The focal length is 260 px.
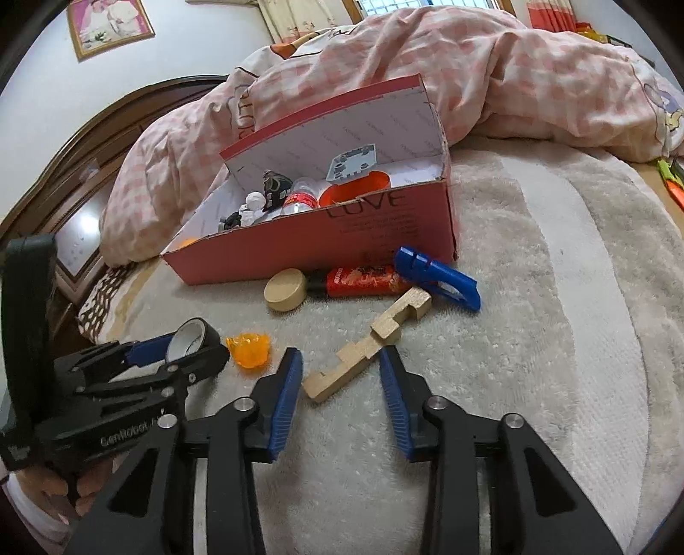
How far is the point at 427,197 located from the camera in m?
0.11

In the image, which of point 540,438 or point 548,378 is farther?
point 548,378

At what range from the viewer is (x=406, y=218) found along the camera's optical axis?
12.5cm

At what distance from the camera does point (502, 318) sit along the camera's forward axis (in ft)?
0.35

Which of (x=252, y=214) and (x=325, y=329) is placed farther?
(x=252, y=214)

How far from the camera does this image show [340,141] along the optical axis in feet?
0.83

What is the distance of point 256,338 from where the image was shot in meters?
0.14

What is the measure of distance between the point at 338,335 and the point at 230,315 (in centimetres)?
9.7

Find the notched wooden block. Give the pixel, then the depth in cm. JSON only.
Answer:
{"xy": [367, 346], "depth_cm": 12.2}

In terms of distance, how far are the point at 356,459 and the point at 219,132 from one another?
1.373ft

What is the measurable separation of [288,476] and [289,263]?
5.17 inches

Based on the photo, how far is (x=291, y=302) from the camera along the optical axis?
162 mm

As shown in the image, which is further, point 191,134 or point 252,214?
point 191,134

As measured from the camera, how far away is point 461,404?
9.2cm

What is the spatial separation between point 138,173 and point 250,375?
1.570 ft

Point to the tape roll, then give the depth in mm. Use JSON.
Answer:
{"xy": [190, 340], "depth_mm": 175}

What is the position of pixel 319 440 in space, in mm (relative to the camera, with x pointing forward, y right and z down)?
(104, -10, 70)

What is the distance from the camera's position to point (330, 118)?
23.3 cm

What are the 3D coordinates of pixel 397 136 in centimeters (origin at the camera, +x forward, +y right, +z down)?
(23.2, 5.6, -15.3)
